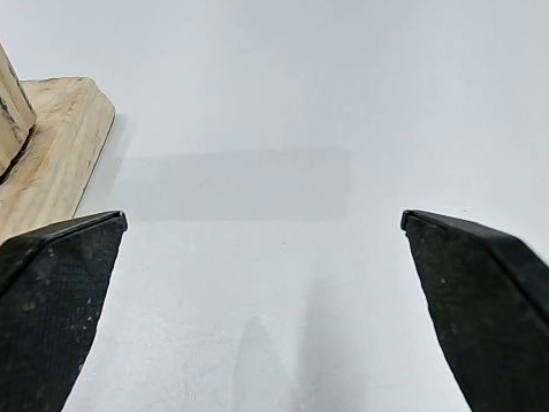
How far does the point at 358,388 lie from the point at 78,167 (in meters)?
0.158

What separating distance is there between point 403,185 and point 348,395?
3.52 inches

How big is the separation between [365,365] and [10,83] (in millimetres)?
191

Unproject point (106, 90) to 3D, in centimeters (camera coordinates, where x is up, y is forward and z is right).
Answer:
(7.2, 21.3, -10.4)

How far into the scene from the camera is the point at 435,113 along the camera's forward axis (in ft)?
0.582

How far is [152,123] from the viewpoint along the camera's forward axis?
0.195 m

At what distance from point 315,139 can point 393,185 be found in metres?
0.044

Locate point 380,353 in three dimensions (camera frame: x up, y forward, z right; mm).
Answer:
(-52, 125, 37)

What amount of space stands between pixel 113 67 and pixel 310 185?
0.157 meters

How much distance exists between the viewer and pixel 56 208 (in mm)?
156

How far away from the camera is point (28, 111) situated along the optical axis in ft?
0.544

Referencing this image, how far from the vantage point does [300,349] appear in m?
0.129

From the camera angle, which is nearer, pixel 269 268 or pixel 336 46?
pixel 269 268

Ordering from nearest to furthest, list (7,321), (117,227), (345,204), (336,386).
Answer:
(7,321), (117,227), (336,386), (345,204)

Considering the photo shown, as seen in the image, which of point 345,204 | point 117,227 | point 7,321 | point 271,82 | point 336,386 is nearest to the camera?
point 7,321

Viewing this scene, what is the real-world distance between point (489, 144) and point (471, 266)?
120 mm

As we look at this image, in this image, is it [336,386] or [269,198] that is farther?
[269,198]

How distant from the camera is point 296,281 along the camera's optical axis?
0.142 meters

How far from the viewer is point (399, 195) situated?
0.157m

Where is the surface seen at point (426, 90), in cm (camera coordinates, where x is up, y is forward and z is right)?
(6.1, 18.5, 8.0)

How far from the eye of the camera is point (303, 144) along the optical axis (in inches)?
6.96

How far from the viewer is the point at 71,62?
23.0 cm

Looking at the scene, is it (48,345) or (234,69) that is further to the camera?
(234,69)
